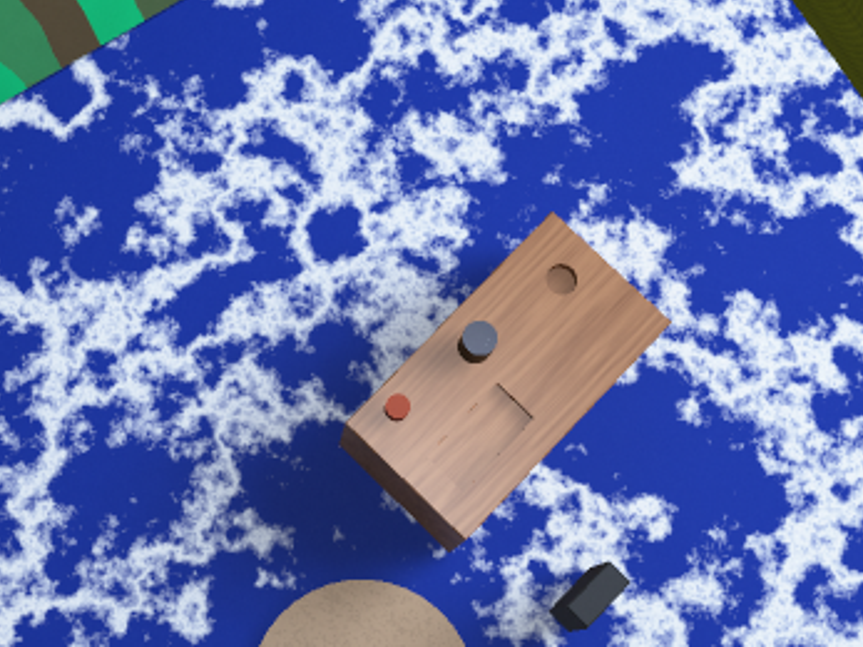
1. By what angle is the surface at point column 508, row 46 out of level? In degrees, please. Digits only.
0
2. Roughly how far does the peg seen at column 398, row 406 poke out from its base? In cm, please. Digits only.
1.0
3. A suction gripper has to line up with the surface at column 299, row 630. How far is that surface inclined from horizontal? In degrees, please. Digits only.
0
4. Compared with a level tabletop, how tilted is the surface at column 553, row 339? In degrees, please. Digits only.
0
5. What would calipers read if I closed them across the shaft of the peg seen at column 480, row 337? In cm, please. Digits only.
1.5
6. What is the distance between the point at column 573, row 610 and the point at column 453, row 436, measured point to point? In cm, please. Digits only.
9.0
